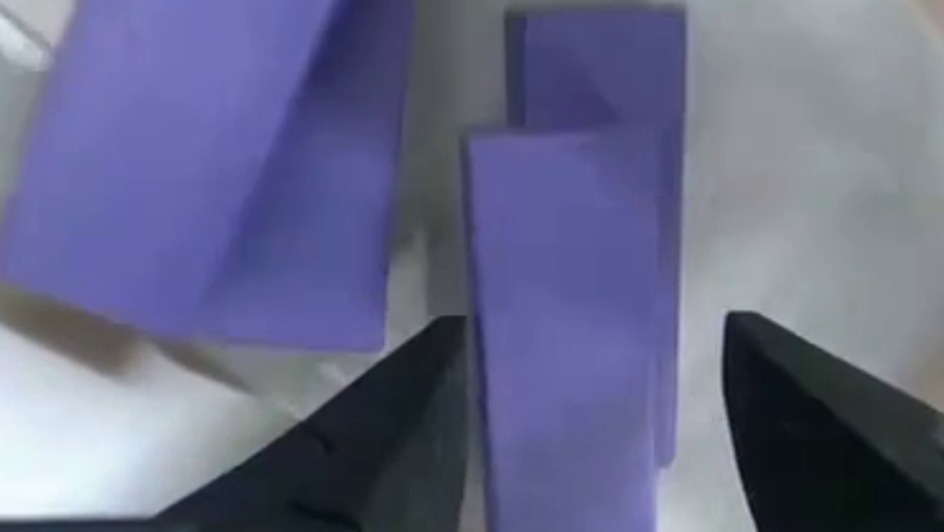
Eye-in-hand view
### If someone looked at this image through the back of the sheet, on which side of the blue-purple block @ (197, 225) would they see the purple block @ (566, 212), right or left?
left

### If a tool must reach the purple block @ (566, 212) from the side not facing the blue-purple block @ (197, 225), is that right or left, from the camera's view?
right

